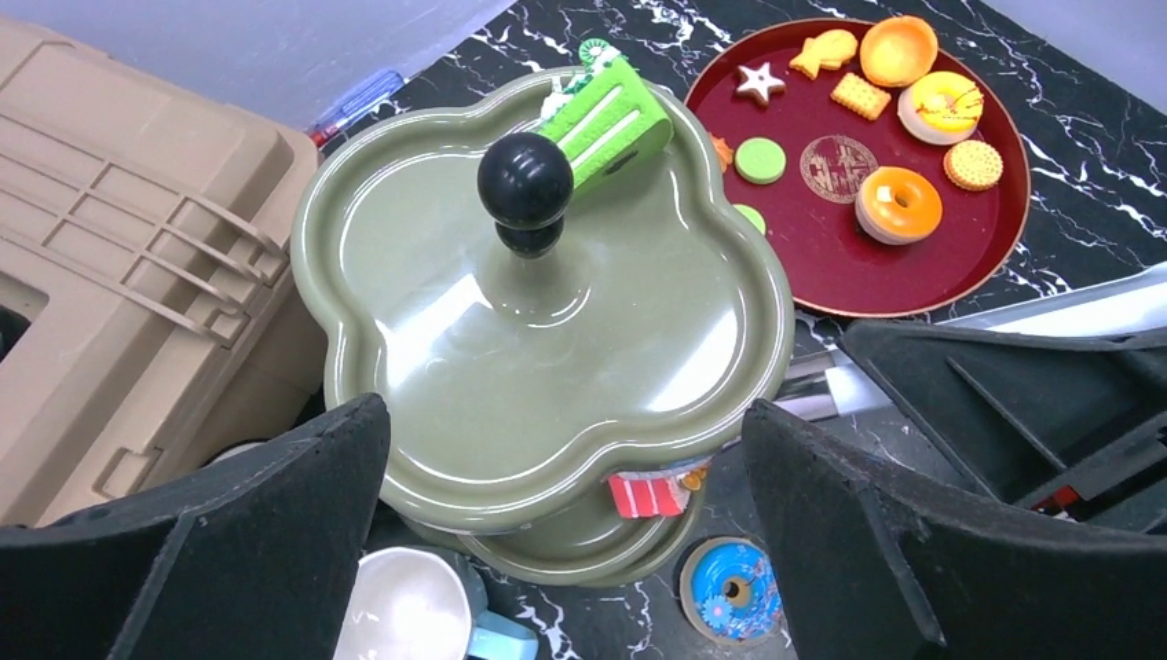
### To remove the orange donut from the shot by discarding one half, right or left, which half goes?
Right

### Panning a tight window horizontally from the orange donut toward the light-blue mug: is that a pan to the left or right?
Left

